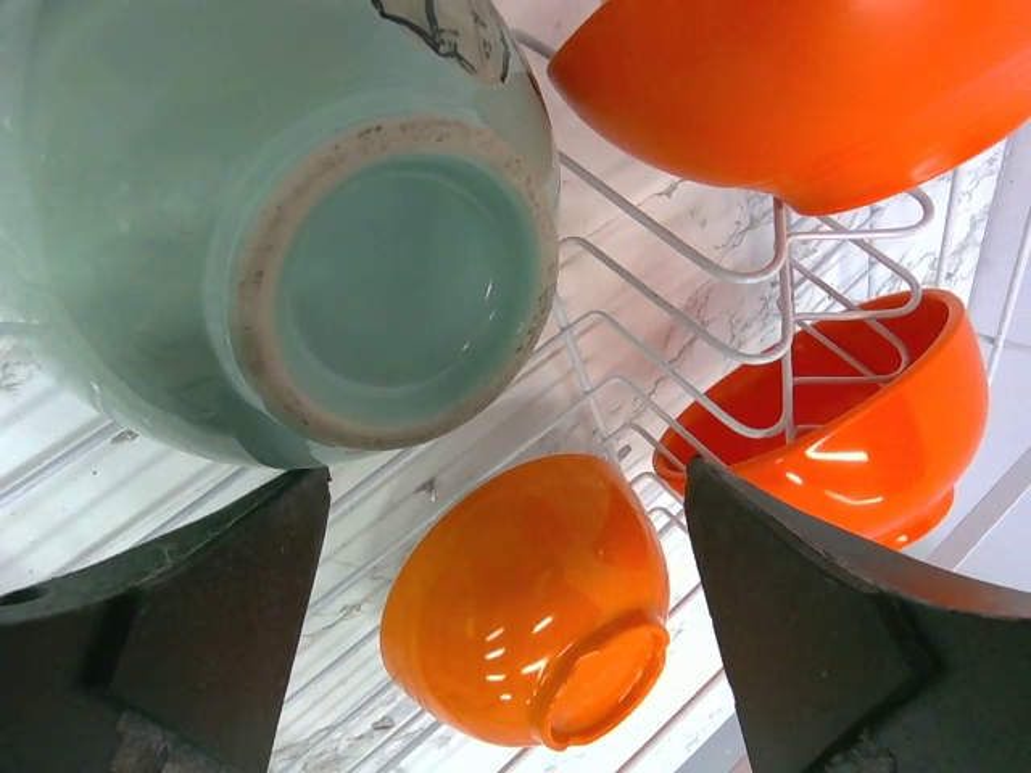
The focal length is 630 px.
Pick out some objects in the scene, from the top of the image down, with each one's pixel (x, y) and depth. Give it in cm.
- orange bowl: [819, 107]; 10.4 cm
- light green ceramic bowl: [269, 232]; 7.8 cm
- white wire dish rack: [622, 351]; 26.2 cm
- orange bowl: [881, 464]; 17.6 cm
- orange bowl: [534, 612]; 19.5 cm

